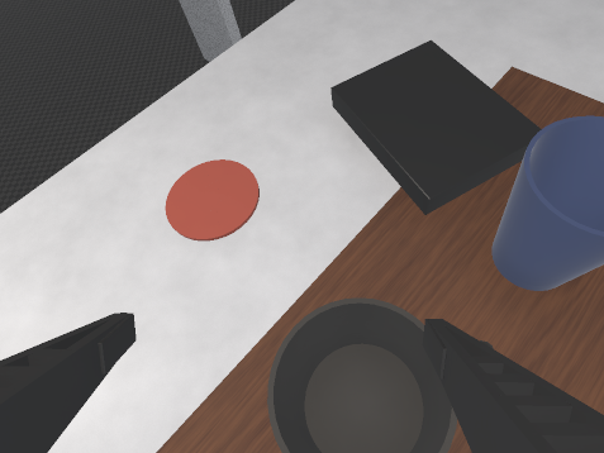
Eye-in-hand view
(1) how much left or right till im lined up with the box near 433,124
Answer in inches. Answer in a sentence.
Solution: Seen from the wrist camera, the box near 433,124 is offset from the fingertips by 4.8 in to the right.
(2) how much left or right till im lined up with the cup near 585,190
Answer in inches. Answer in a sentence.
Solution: Seen from the wrist camera, the cup near 585,190 is offset from the fingertips by 8.1 in to the right.
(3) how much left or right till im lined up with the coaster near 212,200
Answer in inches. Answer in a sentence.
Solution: Seen from the wrist camera, the coaster near 212,200 is offset from the fingertips by 3.7 in to the left.
